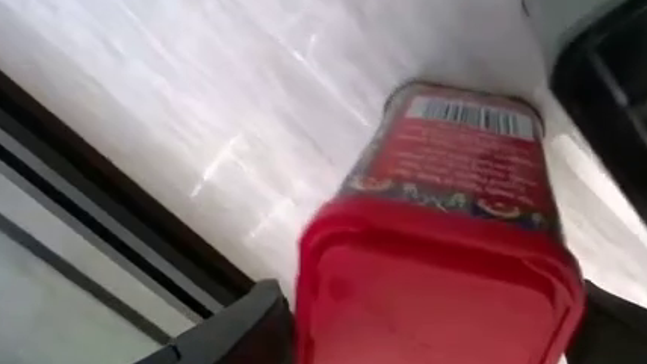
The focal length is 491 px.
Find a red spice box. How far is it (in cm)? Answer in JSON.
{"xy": [437, 330], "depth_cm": 8.5}
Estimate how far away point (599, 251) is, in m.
0.167
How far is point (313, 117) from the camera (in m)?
0.167
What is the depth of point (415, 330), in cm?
8.6
